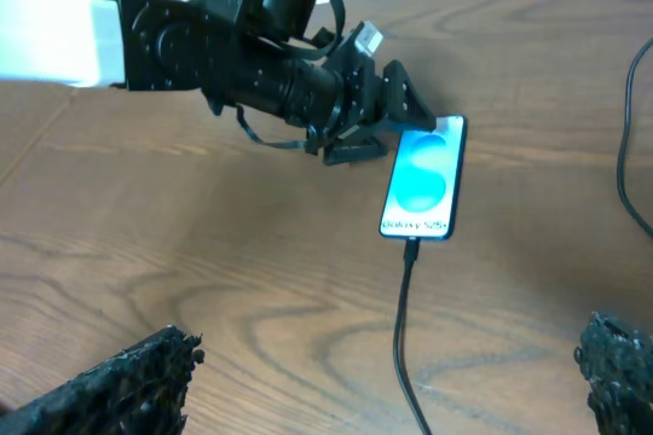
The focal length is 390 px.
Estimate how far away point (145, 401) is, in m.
0.074
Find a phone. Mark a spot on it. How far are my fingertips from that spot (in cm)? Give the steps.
Where the fingertips would meet: pixel (374, 359), depth ≈ 9.5 cm
Phone: pixel (422, 193), depth ≈ 40.8 cm
Ahead = object depth - fingertip depth = 40.8 - 9.5 = 31.3 cm
Right of the fingertips ≈ 5.0 cm
Down from the fingertips ≈ -5.7 cm
Total distance = √(ahead² + right² + down²) = √(31.3² + 5.0² + (-5.7)²) = 32.2 cm
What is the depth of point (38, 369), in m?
0.475
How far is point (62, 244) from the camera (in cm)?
58.5
